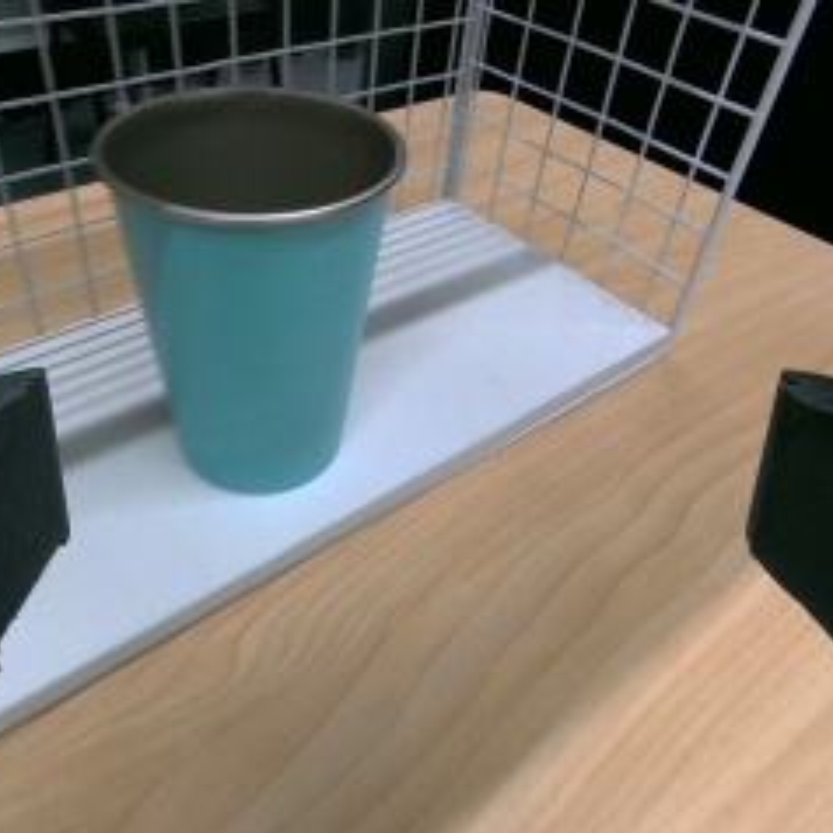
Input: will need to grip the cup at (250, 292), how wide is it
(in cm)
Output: Probably around 6.8 centimetres.
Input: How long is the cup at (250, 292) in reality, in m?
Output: Around 0.124 metres long.
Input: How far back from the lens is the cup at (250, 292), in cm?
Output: It's 20.1 centimetres away.
